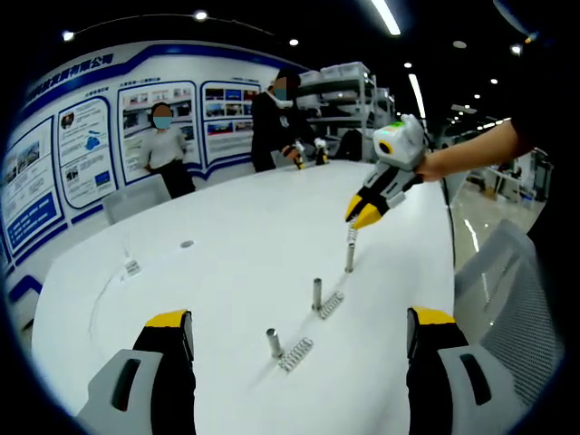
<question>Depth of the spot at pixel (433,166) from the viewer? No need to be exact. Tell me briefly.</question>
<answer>Close to 0.25 m.</answer>
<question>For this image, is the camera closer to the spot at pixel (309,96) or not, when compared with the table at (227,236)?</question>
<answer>no</answer>
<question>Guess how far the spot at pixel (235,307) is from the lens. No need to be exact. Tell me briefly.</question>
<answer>About 0.28 m from the camera.</answer>
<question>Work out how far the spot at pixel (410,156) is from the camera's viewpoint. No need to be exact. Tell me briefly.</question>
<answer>0.24 m from the camera.</answer>
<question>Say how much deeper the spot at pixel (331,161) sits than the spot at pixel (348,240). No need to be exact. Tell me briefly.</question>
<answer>The spot at pixel (331,161) is 1.35 m farther back.</answer>
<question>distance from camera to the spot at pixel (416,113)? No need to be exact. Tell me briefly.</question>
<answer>About 3.25 m from the camera.</answer>
